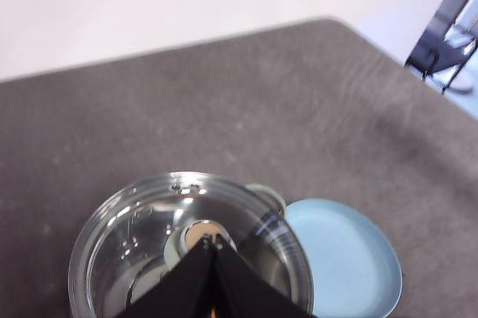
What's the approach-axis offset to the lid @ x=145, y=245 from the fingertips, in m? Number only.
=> 0.284
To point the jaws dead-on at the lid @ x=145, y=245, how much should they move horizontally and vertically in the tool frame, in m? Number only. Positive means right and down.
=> [-0.079, 0.175]
